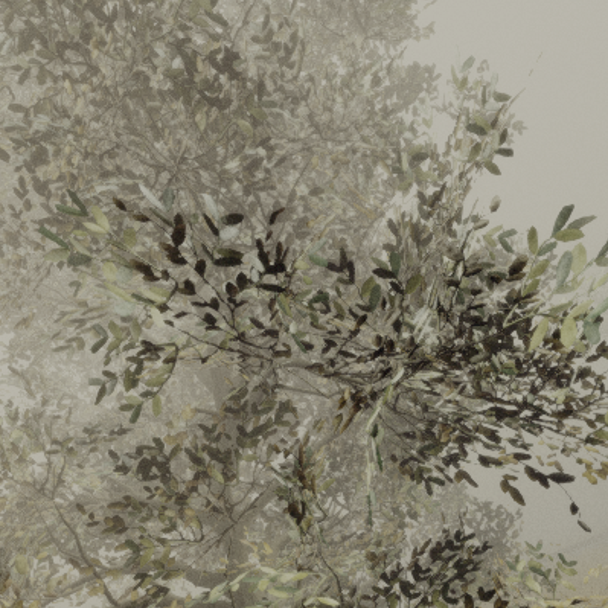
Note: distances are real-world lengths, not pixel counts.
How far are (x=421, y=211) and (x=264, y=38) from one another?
2200mm

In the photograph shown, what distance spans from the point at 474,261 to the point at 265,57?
3866 millimetres

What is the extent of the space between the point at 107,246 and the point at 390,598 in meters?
4.54

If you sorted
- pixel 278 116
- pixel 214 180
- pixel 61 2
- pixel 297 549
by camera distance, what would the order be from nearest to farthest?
1. pixel 297 549
2. pixel 61 2
3. pixel 278 116
4. pixel 214 180

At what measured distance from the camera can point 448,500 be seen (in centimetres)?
1467

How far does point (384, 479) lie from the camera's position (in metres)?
8.47

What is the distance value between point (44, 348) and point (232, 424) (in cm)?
540

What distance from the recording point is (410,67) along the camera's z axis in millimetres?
8631

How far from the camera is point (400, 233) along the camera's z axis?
16.2ft

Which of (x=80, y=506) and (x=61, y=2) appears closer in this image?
(x=61, y=2)

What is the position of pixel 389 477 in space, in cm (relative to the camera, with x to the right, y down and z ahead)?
(165, 335, 898)

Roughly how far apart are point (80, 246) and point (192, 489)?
10.7 ft

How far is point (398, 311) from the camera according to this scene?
245cm

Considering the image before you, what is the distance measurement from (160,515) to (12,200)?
7335mm

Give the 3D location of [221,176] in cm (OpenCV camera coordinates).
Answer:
(-78, -120, 489)

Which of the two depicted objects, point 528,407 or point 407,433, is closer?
point 528,407

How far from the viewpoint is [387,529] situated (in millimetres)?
8080

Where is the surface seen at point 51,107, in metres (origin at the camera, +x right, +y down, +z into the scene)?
(-2.26, -1.73, 4.66)

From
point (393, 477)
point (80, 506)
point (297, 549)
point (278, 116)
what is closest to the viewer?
point (297, 549)

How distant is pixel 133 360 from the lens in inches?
140

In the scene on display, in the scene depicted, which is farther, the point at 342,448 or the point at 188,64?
the point at 342,448

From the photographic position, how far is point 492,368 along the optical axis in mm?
3189

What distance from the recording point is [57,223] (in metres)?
4.61
